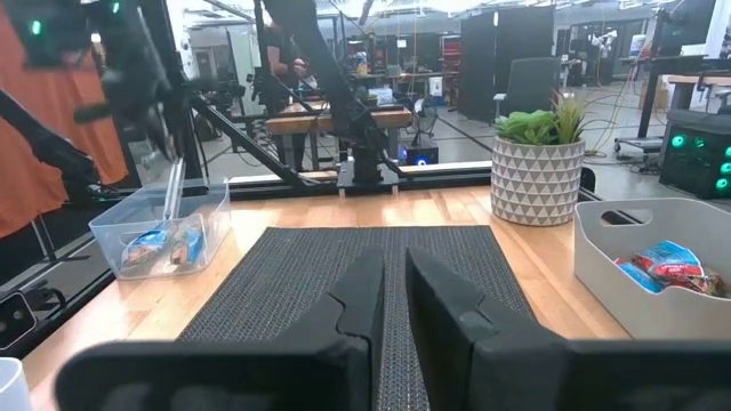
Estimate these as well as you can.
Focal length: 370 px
What's the fingertip-to-target distance if the target is the pale grey opaque bin at (676,313)? Measure in centimeters. Leave out the unit. Answer: 28.9
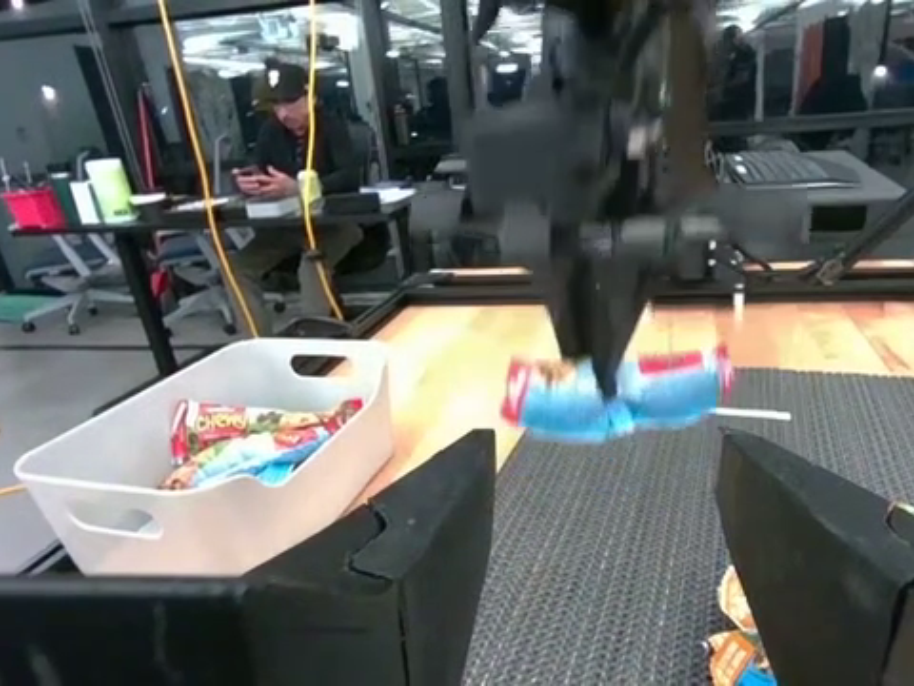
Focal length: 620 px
What's the fingertip-to-target distance if the target is the thin white stick at (775,416)? Measure in centimeters. Leave out the unit. Answer: 41.2
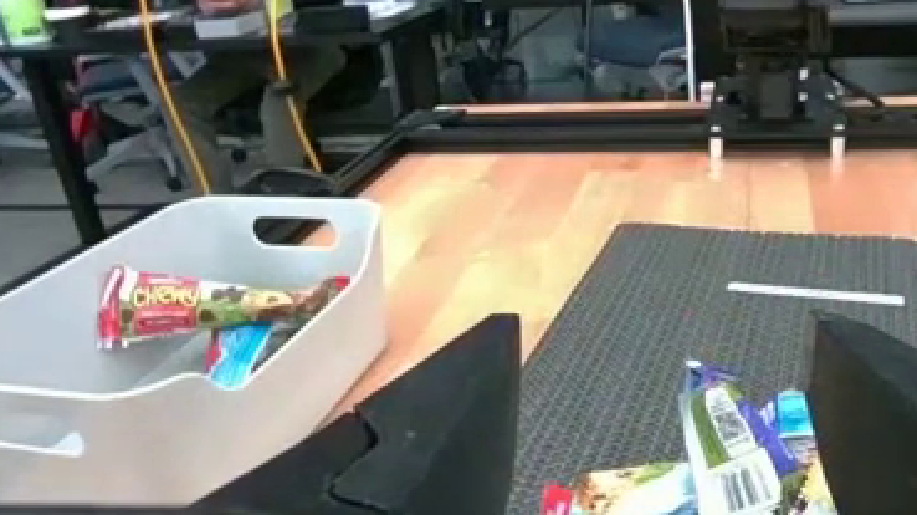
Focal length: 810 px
What's the fingertip-to-target distance if the target is the thin white stick at (880,299)? Measure in centimeters. Leave out the unit. Answer: 40.9
